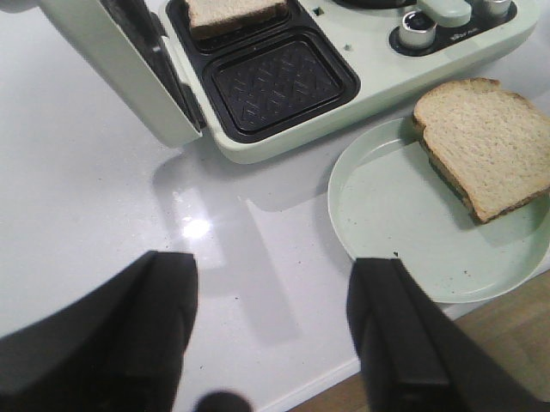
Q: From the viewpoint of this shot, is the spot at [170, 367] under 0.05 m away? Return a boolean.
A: false
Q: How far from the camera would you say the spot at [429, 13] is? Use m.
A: 0.384
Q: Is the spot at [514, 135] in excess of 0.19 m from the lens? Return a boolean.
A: true
